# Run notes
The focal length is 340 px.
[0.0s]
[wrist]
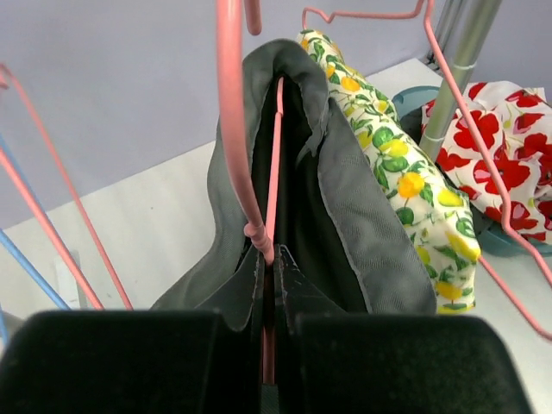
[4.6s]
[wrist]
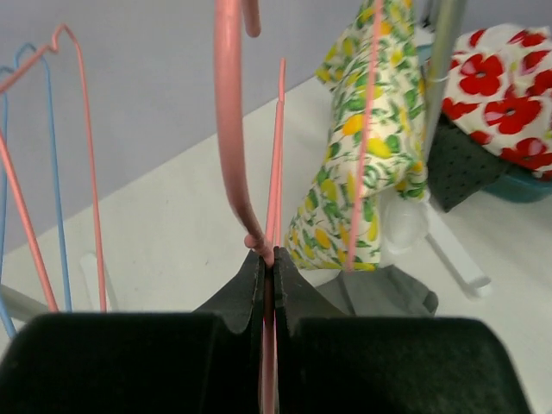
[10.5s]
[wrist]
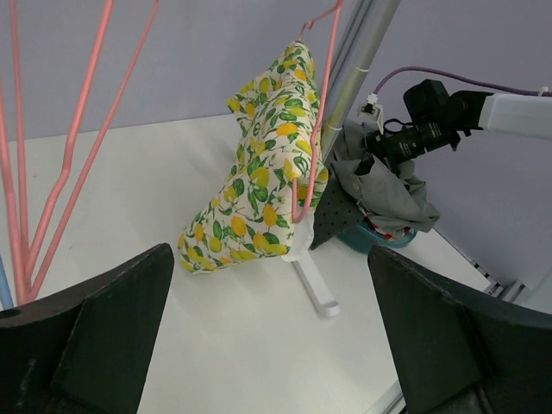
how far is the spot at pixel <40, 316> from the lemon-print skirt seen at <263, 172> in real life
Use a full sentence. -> In the real scene, the lemon-print skirt seen at <263, 172> and the spot at pixel <40, 316> are separated by 27.9 cm, point to point.
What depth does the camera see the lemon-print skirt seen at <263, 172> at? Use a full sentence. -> Measured from the camera, the lemon-print skirt seen at <263, 172> is 33.9 cm away.
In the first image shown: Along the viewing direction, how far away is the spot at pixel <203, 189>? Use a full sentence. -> Along the camera's viewing axis, the spot at pixel <203, 189> is 66.9 cm out.
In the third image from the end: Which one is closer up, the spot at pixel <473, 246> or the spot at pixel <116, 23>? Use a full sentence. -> Of the spot at pixel <473, 246> and the spot at pixel <116, 23>, the shallower in depth is the spot at pixel <473, 246>.
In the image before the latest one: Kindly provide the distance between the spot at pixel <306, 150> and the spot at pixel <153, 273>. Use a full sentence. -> The spot at pixel <306, 150> and the spot at pixel <153, 273> are 37.1 cm apart.
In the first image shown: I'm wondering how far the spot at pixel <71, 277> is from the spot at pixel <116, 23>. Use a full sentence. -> The spot at pixel <116, 23> and the spot at pixel <71, 277> are 40.9 cm apart.
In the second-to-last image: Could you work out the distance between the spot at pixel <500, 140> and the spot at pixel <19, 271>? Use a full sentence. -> The segment joining the spot at pixel <500, 140> and the spot at pixel <19, 271> has a length of 83.8 cm.
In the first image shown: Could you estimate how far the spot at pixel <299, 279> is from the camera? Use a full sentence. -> The distance from the camera to the spot at pixel <299, 279> is 10.2 cm.
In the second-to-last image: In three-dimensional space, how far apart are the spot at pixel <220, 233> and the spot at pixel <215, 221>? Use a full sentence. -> distance from the spot at pixel <220, 233> to the spot at pixel <215, 221> is roughly 2.9 cm
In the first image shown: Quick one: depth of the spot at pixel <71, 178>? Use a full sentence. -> The spot at pixel <71, 178> is at a depth of 63.5 cm.
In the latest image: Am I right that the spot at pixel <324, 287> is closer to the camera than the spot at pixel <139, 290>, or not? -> Nope
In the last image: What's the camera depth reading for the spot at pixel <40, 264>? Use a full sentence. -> The estimated depth of the spot at pixel <40, 264> from the camera is 47.5 cm.
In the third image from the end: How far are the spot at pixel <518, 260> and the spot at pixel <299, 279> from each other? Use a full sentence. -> Taking depth into account, the spot at pixel <518, 260> and the spot at pixel <299, 279> are 59.6 cm apart.
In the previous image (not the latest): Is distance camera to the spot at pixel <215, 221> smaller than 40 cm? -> Nope
